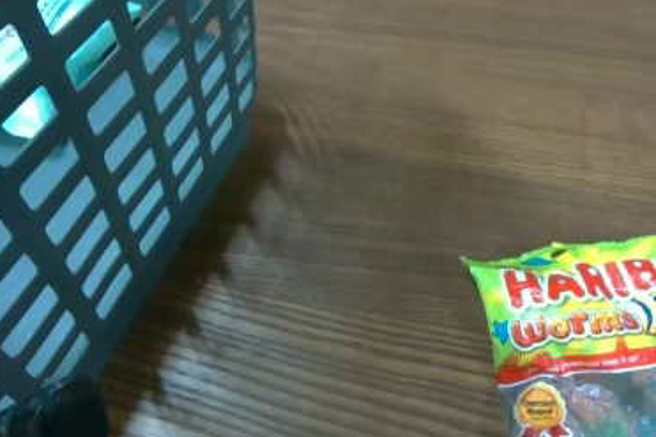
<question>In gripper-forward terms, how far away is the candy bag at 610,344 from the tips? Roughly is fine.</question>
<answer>0.15 m</answer>
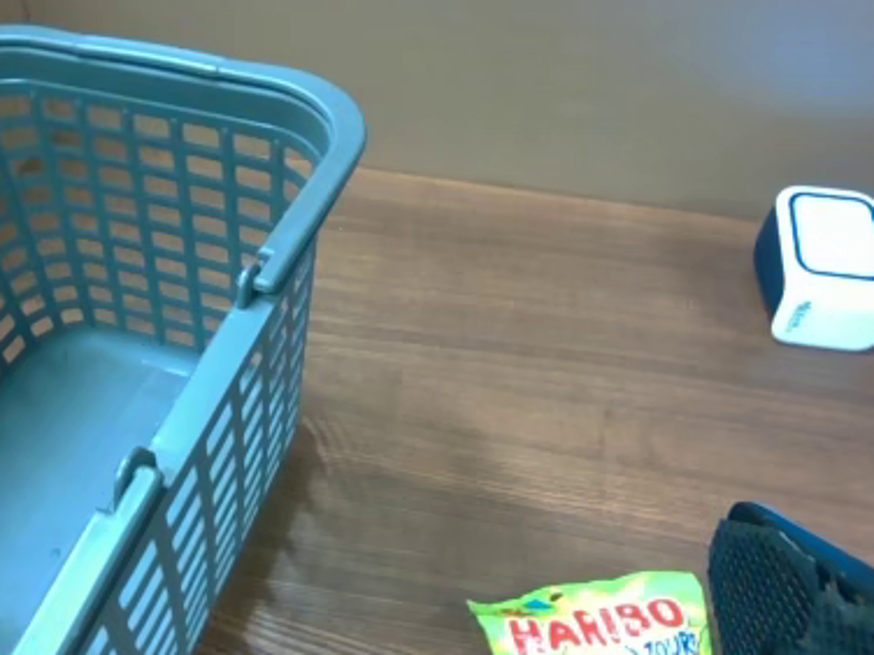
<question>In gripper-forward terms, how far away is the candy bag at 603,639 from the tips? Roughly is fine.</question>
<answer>0.23 m</answer>
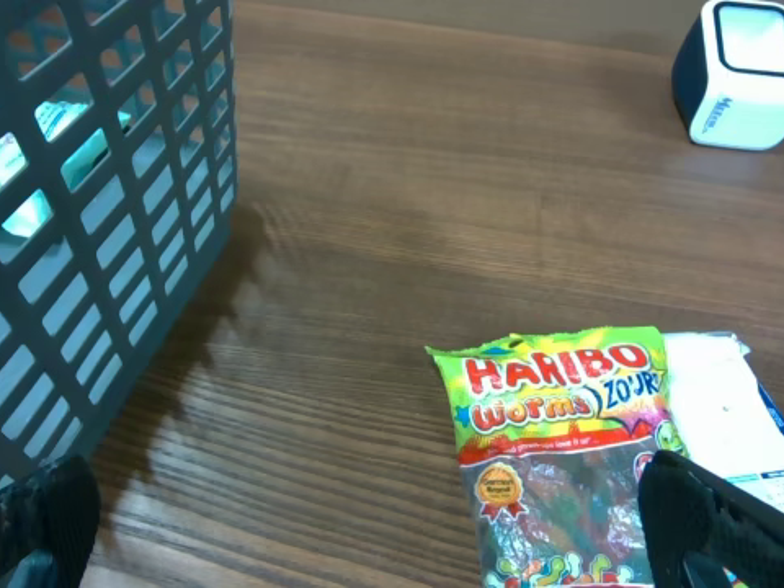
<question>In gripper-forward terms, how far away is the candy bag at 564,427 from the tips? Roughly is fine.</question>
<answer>0.15 m</answer>
